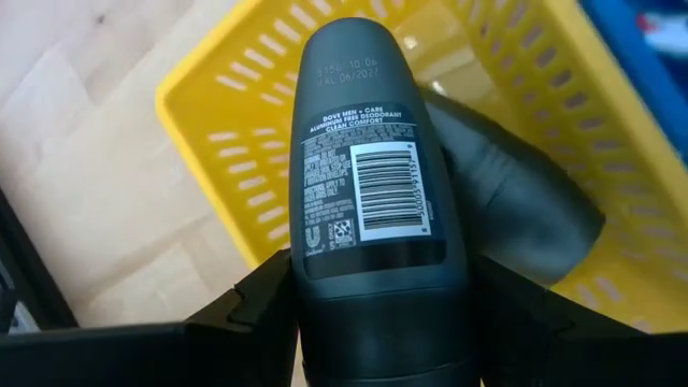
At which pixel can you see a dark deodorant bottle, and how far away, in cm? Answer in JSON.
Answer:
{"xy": [370, 194], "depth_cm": 7.9}

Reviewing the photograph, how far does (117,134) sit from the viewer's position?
8.22 inches

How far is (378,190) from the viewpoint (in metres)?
0.079

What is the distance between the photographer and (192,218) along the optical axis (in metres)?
0.202

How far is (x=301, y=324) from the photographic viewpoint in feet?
0.280

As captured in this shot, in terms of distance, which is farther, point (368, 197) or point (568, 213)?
point (568, 213)

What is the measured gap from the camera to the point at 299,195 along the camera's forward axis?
87 mm

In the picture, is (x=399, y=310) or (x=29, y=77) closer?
(x=399, y=310)

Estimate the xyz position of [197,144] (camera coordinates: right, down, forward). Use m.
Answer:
(-0.054, -0.019, 0.126)

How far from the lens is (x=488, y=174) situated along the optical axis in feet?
0.334

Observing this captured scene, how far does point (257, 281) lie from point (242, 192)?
5.9cm

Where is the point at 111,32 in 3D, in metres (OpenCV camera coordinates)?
(-0.133, -0.093, 0.195)

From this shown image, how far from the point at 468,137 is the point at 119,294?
0.249 m

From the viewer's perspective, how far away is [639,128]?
79 millimetres

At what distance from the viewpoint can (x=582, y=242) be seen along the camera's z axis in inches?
3.82

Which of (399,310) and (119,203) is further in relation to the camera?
(119,203)

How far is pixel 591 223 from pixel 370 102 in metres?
0.073
